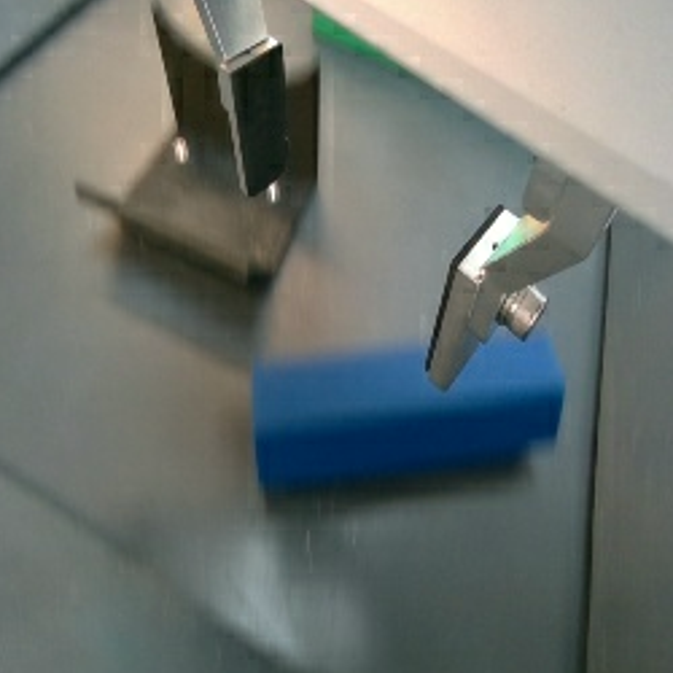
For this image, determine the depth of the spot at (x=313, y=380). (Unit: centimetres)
The spot at (x=313, y=380) sits about 19.7 cm away.
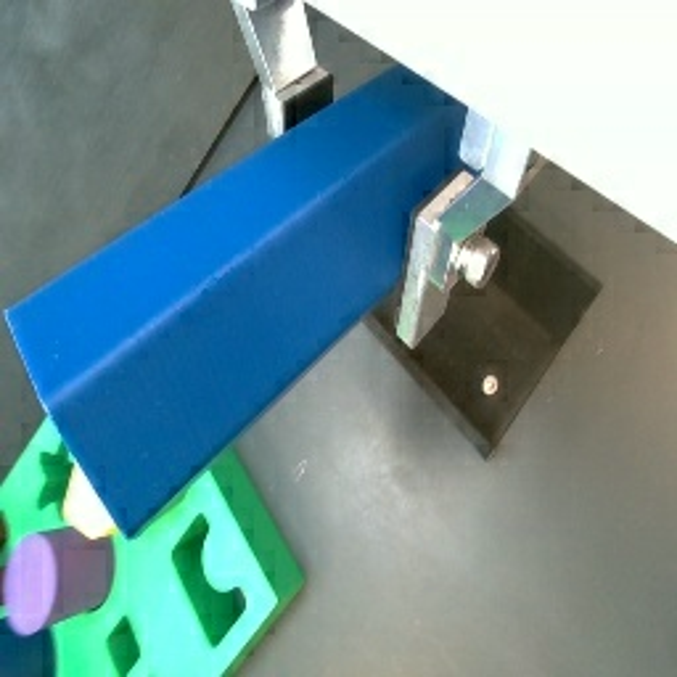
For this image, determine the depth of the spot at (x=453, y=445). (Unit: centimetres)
The spot at (x=453, y=445) sits about 29.8 cm away.
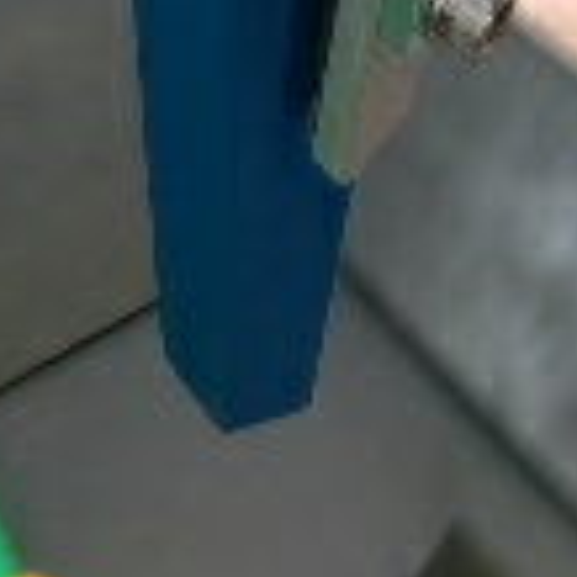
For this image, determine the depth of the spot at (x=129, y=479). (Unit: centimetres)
The spot at (x=129, y=479) sits about 47.2 cm away.
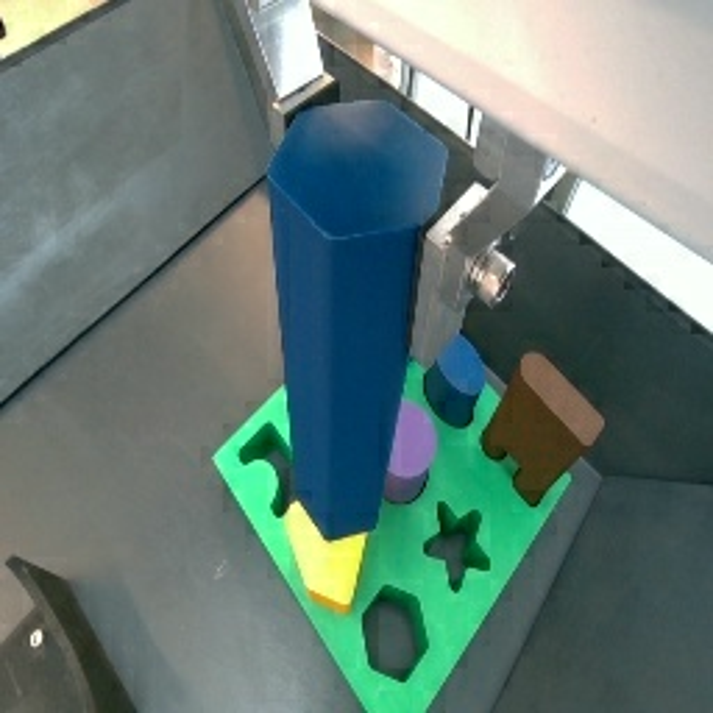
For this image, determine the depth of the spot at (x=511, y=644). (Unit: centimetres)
The spot at (x=511, y=644) sits about 37.9 cm away.
